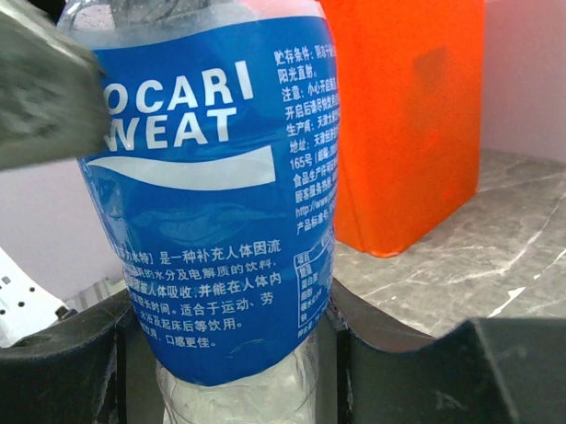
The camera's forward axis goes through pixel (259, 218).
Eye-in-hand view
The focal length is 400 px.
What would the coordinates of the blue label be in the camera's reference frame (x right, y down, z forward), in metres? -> (-0.008, -0.008, 0.072)
